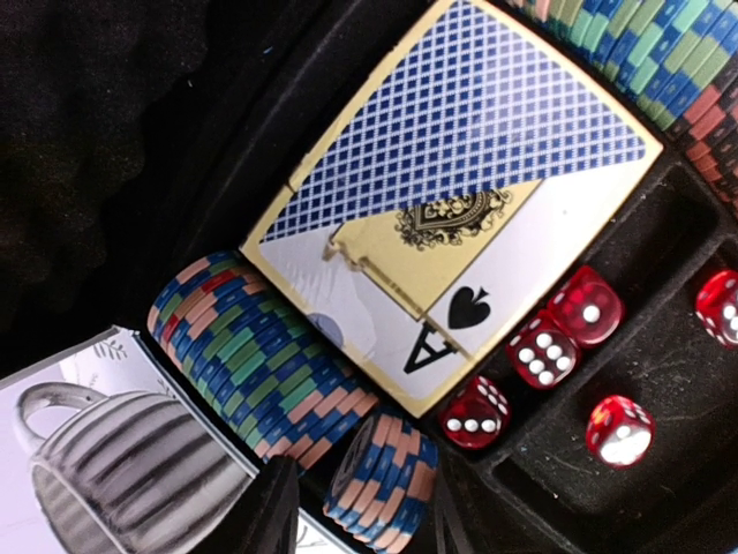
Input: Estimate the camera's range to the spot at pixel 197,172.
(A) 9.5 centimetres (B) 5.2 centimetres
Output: (A) 9.5 centimetres
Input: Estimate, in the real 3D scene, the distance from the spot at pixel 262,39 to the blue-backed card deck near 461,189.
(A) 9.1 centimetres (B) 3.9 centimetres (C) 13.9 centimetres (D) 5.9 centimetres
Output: (D) 5.9 centimetres
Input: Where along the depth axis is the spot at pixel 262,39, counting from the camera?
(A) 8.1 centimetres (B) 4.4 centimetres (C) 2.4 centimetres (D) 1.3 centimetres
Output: (A) 8.1 centimetres
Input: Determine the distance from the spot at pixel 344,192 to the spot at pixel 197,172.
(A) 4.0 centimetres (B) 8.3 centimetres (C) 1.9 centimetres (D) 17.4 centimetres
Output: (A) 4.0 centimetres
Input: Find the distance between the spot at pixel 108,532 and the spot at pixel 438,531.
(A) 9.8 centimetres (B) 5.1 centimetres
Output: (A) 9.8 centimetres
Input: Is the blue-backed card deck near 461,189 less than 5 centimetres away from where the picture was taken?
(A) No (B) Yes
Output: (A) No
